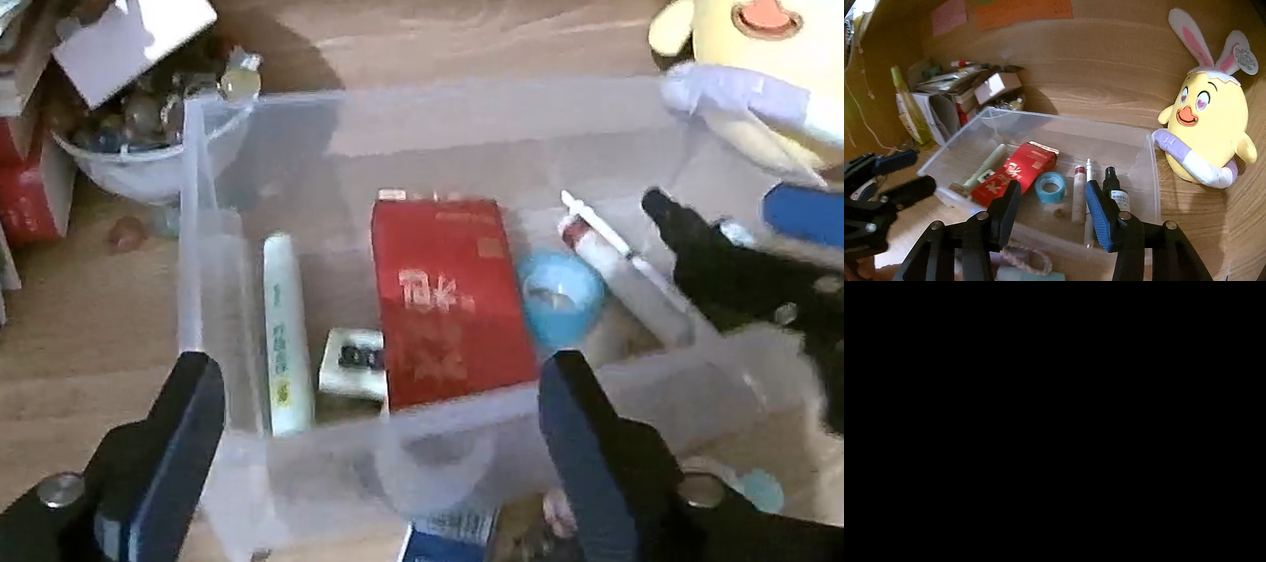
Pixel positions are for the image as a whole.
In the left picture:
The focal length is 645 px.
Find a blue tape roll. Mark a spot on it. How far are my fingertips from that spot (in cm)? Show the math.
Where the fingertips would meet: pixel (382, 370), depth: about 13.1 cm
Blue tape roll: pixel (556, 300), depth: about 25.3 cm
Ahead = object depth - fingertip depth = 25.3 - 13.1 = 12.2 cm
Right of the fingertips: about 7.0 cm
Down from the fingertips: about 0.5 cm
Distance = sqrt(ahead^2 + right^2 + down^2) = sqrt(12.2^2 + 7.0^2 + 0.5^2) = 14.1 cm
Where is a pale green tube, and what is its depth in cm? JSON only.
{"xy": [284, 331], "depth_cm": 23.7}
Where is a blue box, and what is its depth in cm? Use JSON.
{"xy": [435, 561], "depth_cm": 18.2}
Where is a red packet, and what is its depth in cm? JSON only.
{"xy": [446, 300], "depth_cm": 24.2}
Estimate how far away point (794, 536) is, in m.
0.064
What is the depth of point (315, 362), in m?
0.244
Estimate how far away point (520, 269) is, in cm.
26.6
